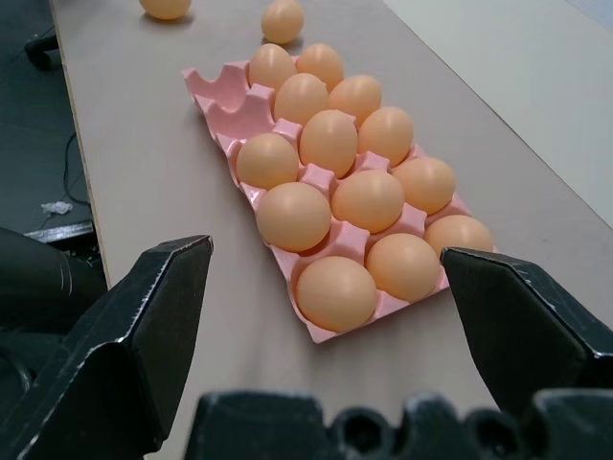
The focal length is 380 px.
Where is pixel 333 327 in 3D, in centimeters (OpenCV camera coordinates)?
(1.6, 4.9, 18.8)

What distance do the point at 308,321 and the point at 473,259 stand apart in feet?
0.397

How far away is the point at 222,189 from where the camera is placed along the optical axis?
266 millimetres

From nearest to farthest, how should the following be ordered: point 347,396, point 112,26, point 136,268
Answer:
point 136,268 < point 347,396 < point 112,26

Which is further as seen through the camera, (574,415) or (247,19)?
(247,19)

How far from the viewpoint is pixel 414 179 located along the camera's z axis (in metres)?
0.245

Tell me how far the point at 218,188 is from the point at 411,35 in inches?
13.20

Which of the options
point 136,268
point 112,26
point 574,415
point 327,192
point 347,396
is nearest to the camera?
point 574,415

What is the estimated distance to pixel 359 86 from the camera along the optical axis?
0.288 m

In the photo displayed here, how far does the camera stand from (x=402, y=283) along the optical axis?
0.202m

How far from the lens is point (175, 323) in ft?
0.240

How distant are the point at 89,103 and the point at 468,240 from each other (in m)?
0.291

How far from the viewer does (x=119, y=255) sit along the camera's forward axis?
0.221m

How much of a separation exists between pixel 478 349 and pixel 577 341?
0.097 ft

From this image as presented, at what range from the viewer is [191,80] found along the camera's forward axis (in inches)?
11.19

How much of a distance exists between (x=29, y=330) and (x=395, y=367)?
410mm

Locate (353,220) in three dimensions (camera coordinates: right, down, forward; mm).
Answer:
(31, -4, 226)

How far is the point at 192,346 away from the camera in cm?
8.5

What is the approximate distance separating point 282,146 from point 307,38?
23.7 centimetres

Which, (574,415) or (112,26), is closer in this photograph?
(574,415)

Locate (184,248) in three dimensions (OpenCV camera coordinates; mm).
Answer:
(-25, 5, 82)

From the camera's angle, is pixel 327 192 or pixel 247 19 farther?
pixel 247 19

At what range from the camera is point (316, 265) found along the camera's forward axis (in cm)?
19.9
